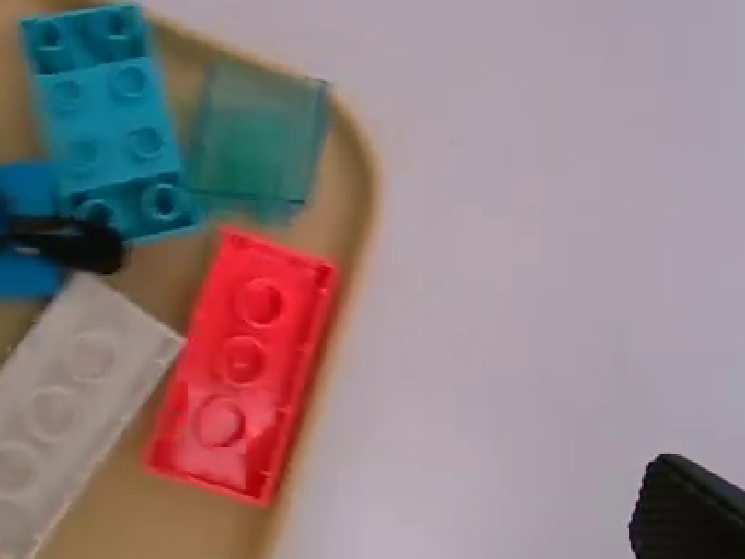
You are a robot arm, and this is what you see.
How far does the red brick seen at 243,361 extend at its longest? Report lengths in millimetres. 64 mm
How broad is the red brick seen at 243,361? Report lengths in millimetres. 34 mm
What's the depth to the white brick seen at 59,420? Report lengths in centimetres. 17.3 cm
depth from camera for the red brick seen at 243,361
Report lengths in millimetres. 186 mm
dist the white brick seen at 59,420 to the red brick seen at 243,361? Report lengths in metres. 0.047 m
